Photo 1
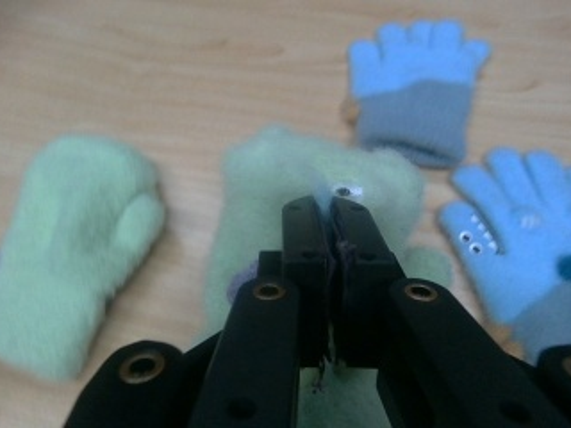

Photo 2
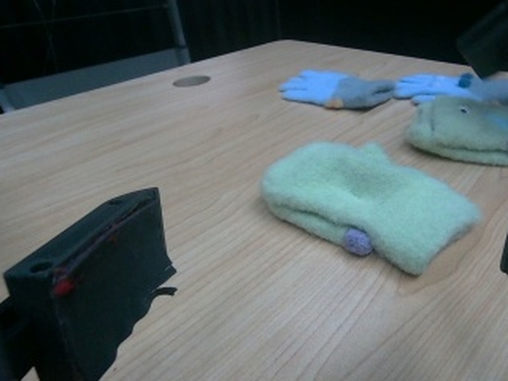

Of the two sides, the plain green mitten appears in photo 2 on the right.
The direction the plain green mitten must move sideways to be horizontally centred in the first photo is right.
